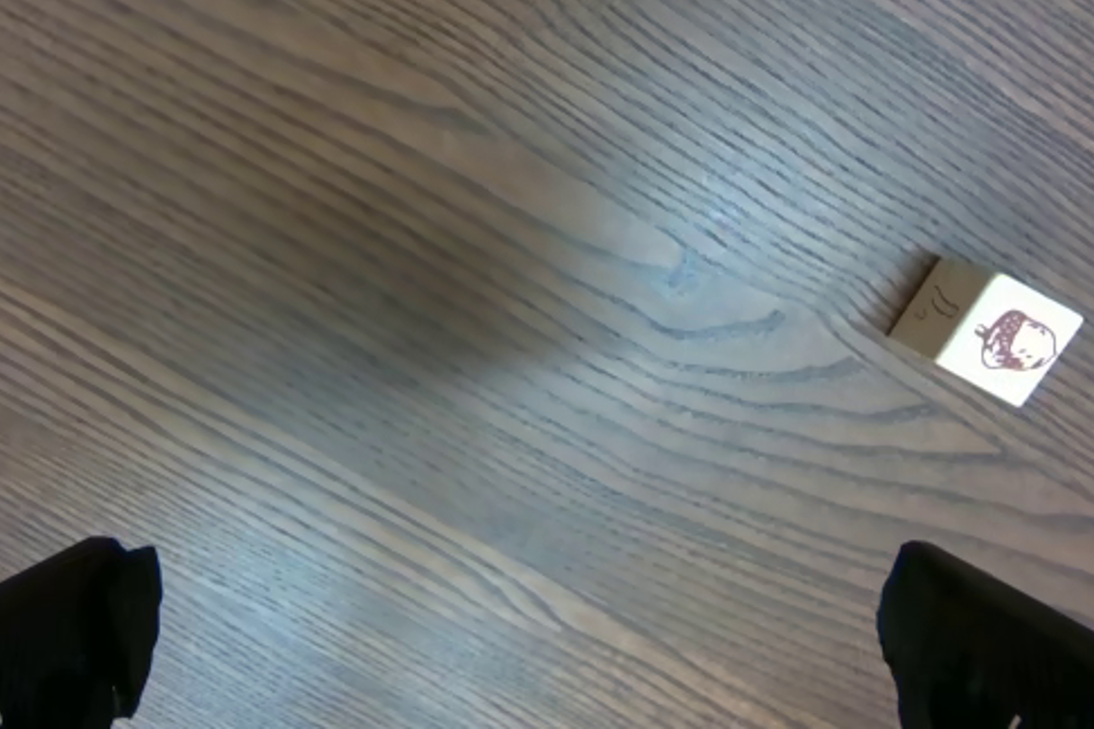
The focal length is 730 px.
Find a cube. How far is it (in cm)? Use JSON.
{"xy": [980, 322], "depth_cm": 20.6}
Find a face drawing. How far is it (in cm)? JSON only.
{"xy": [1020, 347], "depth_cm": 20.6}
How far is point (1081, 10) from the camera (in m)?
0.214
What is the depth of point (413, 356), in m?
0.241
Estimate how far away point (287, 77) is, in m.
0.221
